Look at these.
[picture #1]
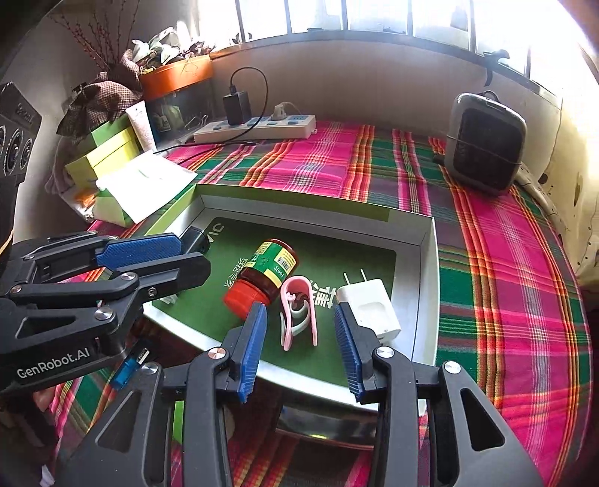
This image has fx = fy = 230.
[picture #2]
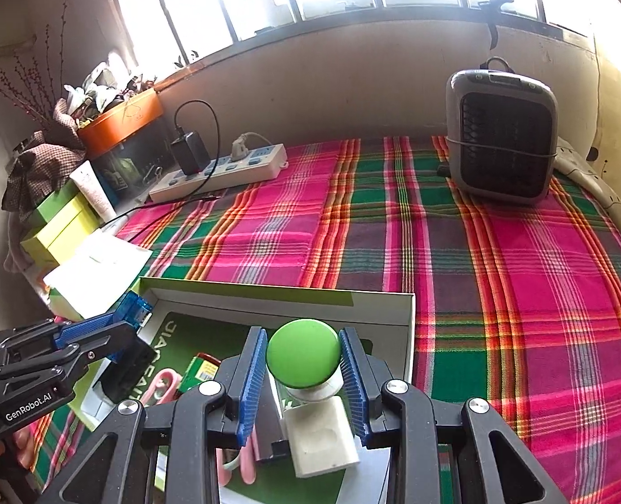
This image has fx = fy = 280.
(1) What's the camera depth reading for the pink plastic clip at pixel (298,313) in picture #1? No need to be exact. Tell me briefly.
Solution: Close to 15 centimeters.
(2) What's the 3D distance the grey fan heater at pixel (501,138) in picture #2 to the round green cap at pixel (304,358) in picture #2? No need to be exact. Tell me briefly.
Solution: My estimate is 25 centimeters.
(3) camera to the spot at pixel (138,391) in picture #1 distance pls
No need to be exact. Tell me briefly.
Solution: Roughly 5 centimeters from the viewpoint.
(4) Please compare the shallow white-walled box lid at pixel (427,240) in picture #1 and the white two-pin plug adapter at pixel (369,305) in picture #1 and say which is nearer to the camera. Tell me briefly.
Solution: The white two-pin plug adapter, by the look of it.
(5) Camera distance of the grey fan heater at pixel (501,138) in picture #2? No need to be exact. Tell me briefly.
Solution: Maybe 20 centimeters.
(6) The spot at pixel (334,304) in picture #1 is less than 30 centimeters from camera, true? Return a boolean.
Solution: True
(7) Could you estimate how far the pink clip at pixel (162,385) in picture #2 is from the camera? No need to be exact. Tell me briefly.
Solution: 16 centimeters from the camera.
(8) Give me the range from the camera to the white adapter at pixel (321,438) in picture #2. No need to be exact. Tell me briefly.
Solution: It's roughly 12 centimeters from the lens.
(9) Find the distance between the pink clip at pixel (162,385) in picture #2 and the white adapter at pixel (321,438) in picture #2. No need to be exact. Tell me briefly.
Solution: approx 12 centimeters
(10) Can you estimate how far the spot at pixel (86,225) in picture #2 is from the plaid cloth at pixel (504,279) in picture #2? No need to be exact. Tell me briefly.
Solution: Around 71 centimeters, point to point.
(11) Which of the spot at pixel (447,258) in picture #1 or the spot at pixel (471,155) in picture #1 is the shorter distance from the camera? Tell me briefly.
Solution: Should be the spot at pixel (447,258) in picture #1.
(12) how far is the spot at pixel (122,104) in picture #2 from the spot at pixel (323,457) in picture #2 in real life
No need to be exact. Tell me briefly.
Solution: That's roughly 66 centimeters.
